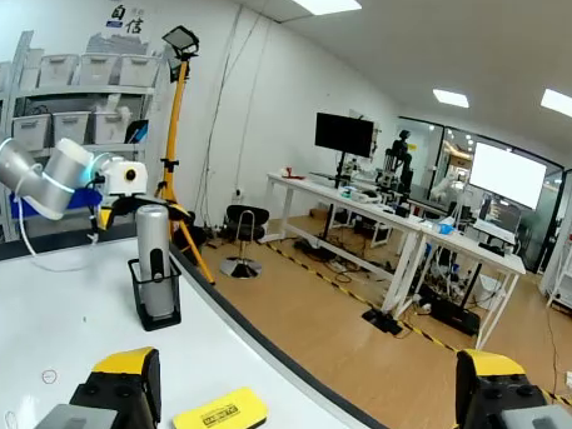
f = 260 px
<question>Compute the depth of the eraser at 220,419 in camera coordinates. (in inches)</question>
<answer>8.7</answer>
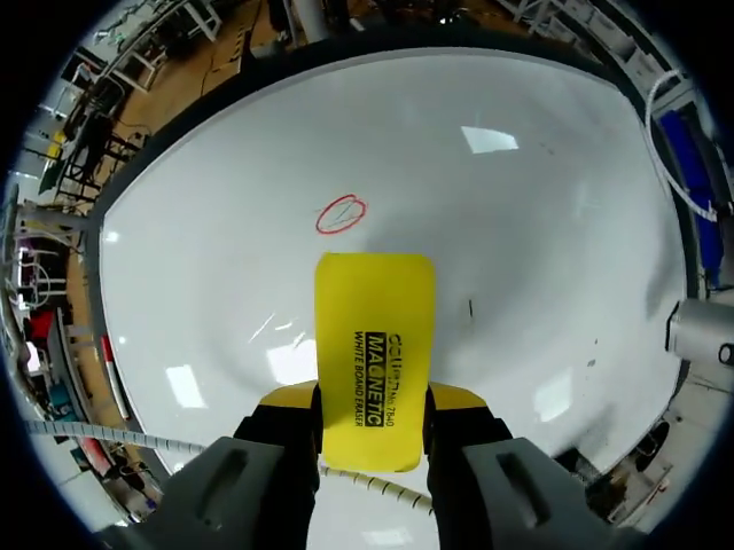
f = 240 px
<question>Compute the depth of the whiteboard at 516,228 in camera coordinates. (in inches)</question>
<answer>5.8</answer>
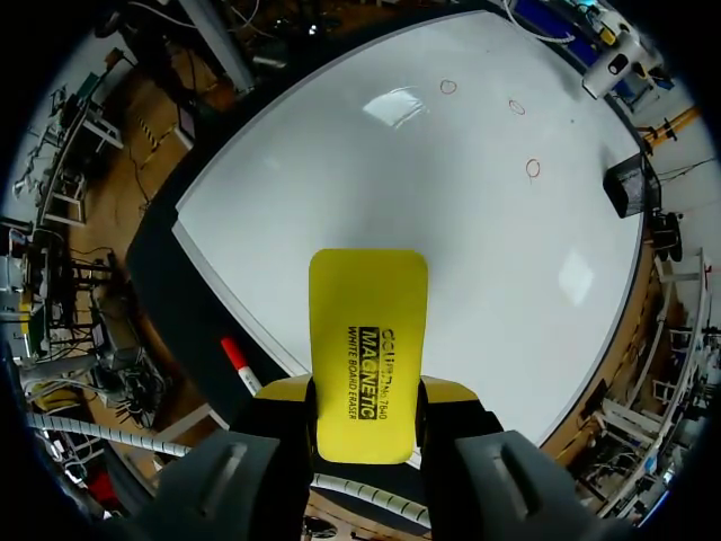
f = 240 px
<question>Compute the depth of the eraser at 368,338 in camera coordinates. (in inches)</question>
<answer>3.7</answer>
